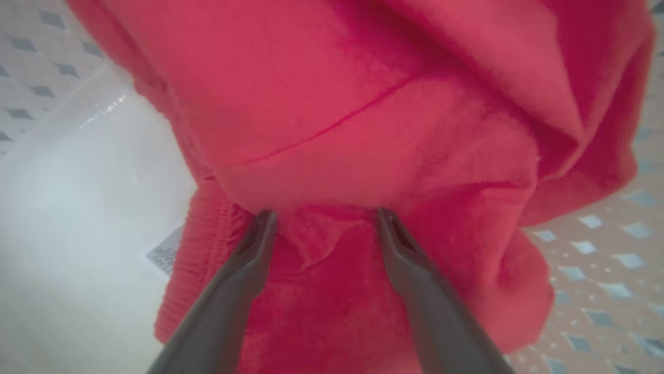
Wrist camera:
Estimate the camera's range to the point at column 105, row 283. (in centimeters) About 14.4 cm.
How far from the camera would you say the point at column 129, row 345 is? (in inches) About 6.1 in.
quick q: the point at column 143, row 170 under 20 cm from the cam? Yes.
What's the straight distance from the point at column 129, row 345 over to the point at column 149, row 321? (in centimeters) About 2.1 cm.
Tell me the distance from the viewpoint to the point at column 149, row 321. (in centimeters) About 15.5 cm.
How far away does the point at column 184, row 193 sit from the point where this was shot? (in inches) About 5.8 in.
